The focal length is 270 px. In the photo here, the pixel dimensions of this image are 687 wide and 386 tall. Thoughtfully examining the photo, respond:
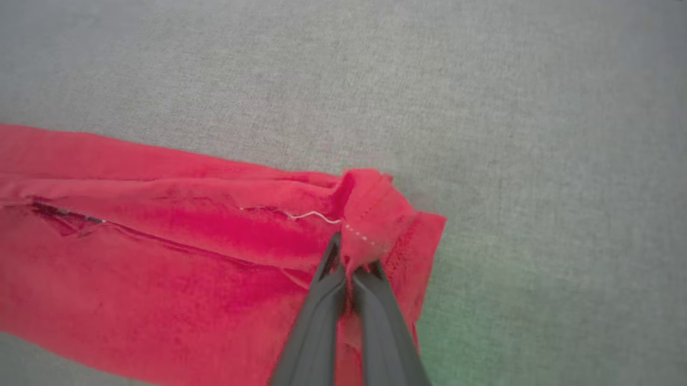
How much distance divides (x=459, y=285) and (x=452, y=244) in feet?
0.068

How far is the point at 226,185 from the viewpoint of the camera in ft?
0.467

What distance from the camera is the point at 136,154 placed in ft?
0.558

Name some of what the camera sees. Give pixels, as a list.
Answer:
- red hem (375,214)

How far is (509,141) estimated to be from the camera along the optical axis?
0.507ft

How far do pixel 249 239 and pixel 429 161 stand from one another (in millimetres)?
110

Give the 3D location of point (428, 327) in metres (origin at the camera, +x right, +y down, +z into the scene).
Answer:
(0.041, 0.066, 0.128)

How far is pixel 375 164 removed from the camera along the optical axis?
0.517ft

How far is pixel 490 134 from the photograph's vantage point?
0.516ft

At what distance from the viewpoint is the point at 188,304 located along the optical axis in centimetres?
13.6

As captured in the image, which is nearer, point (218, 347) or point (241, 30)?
point (218, 347)

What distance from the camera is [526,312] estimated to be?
0.410ft

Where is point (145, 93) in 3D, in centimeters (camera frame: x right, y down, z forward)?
(-15.8, -7.9, 20.3)

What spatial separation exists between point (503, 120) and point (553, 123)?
2.9cm

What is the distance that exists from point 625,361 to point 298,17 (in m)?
0.298

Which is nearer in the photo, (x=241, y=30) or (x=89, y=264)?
(x=89, y=264)

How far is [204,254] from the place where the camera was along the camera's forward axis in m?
0.144

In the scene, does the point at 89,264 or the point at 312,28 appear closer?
the point at 89,264
